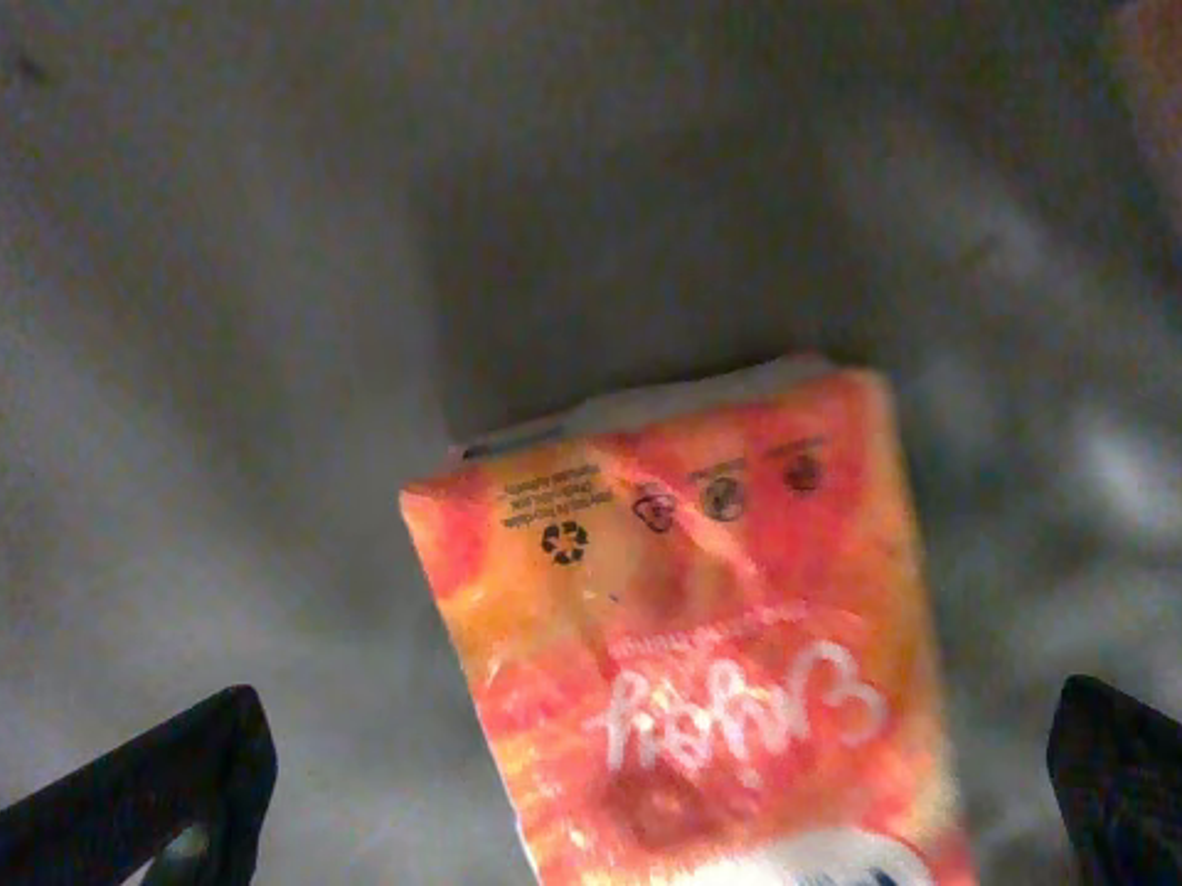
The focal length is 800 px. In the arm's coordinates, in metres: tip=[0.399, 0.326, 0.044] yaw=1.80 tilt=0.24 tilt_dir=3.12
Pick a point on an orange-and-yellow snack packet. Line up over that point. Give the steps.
Orange-and-yellow snack packet: at (695, 764)
Spot straight below the gripper: (661, 727)
Error right in the picture ≈ 0.003 m
Error up in the picture ≈ -0.003 m
Picture right, in the arm's axes = (cos(yaw), sin(yaw)) = (cos(1.80), sin(1.80)) = (-0.227, 0.974)
Picture up, in the arm's axes = (-sin(yaw), cos(yaw)) = (-0.974, -0.227)
Move = error right × picture right + error up × picture up = 0.003 × (-0.227, 0.974) + (-0.003) × (-0.974, -0.227) = (0.002, 0.004) m
New position = tip + move = (0.399, 0.326) + (0.002, 0.004) = (0.401, 0.330) m
Distance to move = √(0.002² + 0.004²) = 0.004 m
Lined up to begin with (within 0.02 m)? 0.004 < 0.02, so yes
